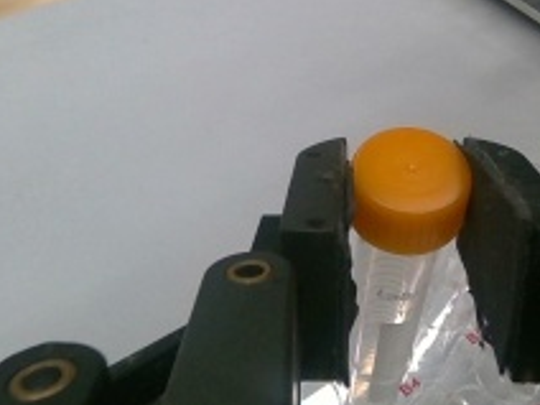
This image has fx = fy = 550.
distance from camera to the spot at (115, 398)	2.7 inches
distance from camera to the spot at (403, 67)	12.8 inches
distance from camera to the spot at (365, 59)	13.0 inches
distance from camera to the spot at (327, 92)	12.3 inches
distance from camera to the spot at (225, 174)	11.0 inches
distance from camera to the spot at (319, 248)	3.1 inches
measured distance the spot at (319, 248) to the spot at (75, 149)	9.5 inches
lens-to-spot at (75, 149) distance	11.6 inches
